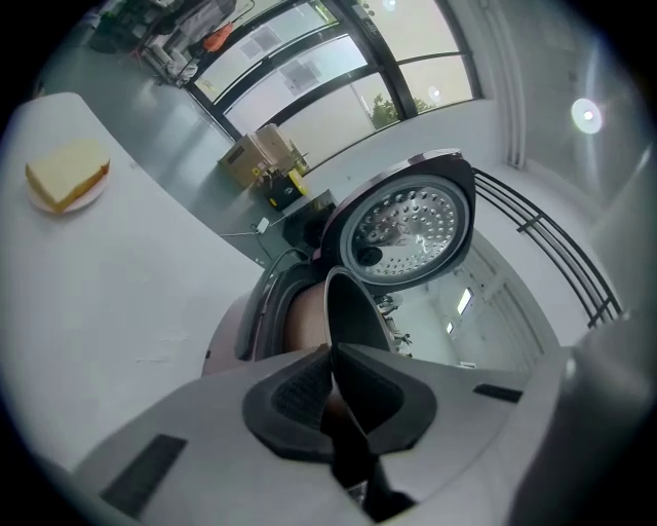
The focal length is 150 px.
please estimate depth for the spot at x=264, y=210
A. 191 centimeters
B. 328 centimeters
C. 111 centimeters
A
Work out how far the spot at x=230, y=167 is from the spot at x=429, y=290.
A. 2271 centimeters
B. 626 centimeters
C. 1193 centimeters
B
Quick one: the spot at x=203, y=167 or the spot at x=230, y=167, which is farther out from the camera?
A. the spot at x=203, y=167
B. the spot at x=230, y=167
B
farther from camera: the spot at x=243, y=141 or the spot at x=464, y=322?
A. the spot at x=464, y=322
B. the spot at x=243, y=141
A
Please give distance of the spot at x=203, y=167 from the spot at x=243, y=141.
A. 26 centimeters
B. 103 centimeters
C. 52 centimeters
C
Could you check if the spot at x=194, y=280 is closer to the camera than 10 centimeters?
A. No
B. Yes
A
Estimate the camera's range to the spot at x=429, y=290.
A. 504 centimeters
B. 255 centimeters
A
